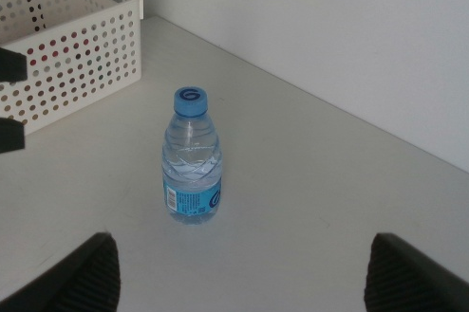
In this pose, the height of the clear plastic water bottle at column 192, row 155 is seventeen centimetres.
